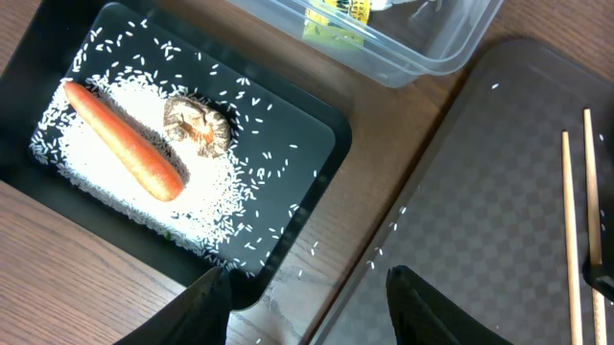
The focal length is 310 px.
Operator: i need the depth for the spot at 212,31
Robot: 286 mm
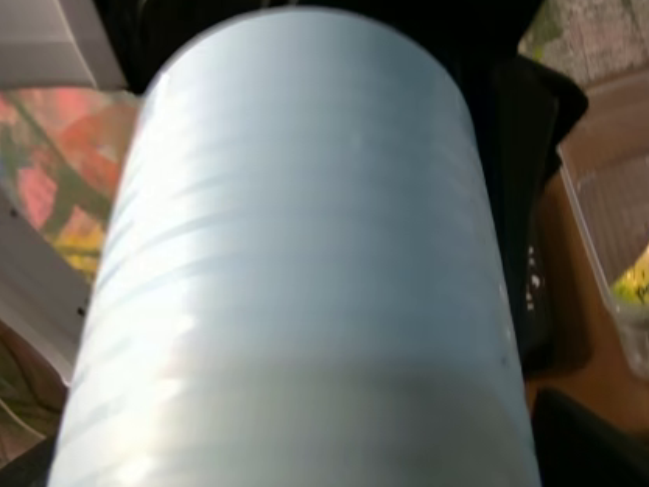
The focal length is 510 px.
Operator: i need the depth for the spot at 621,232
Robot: 499 mm
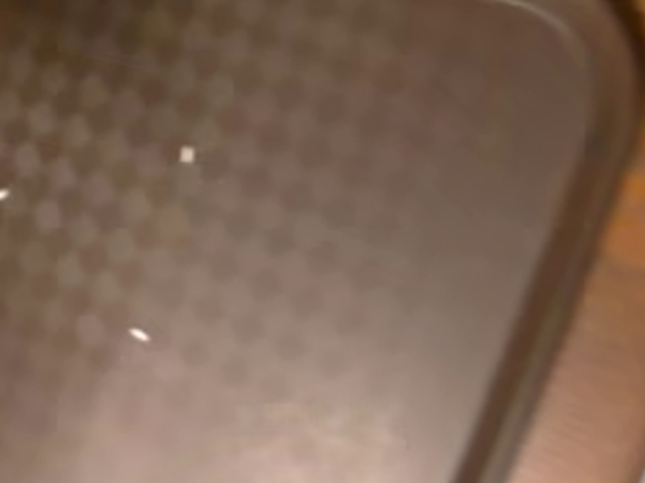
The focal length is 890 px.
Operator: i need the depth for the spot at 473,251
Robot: 315 mm
